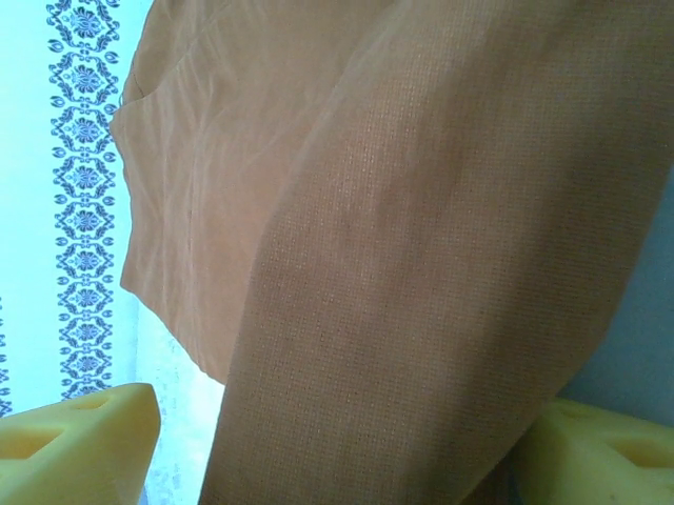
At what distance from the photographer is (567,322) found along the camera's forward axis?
0.071 meters

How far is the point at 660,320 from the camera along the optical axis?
0.074 meters

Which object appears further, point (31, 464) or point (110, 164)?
point (110, 164)

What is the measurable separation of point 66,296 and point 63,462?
24.13 inches

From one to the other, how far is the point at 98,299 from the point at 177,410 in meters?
0.270

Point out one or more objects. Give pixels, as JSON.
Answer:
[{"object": "pants", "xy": [420, 262]}]

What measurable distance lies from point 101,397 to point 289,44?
175 mm

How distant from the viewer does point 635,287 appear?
0.254ft

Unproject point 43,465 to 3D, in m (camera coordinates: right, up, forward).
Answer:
(-0.042, -0.031, 0.060)

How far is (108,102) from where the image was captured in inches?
19.73

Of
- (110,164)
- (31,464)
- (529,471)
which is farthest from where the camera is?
(110,164)

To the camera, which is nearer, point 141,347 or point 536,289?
point 536,289

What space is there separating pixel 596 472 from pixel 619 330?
29 millimetres

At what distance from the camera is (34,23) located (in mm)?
437

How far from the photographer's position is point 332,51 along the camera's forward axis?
0.544 feet

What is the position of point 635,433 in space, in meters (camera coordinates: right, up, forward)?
(0.053, -0.031, 0.071)

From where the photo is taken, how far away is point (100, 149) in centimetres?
51.9

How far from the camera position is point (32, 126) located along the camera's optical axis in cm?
47.5
